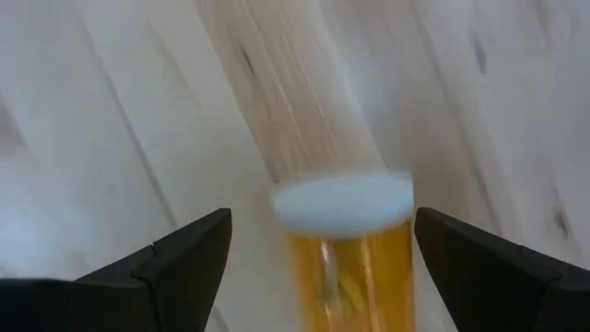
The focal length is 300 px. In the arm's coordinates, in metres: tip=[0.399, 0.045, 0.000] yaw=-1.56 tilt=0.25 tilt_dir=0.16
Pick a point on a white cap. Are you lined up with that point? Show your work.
White cap: at (351, 206)
Spot straight below the gripper: (324, 216)
Offset right in the picture ≈ 0.010 m
Offset up in the picture ≈ 0.004 m
Picture right, in the arm's axes = (cos(yaw), sin(yaw)) = (cos(-1.56), sin(-1.56)) = (0.011, -1.000)
Picture up, in the arm's axes = (-sin(yaw), cos(yaw)) = (1.000, 0.011)
Move = offset right × picture right + offset up × picture up = 0.010 × (0.011, -1.000) + 0.004 × (1.000, 0.011) = (0.004, -0.010) m
Goal = tip + move = (0.399, 0.045) + (0.004, -0.010) = (0.403, 0.035) m
Distance to move = √(0.004² + (-0.010)²) = 0.011 m
Lined up (within 0.02 m)? 0.011 < 0.02, so yes
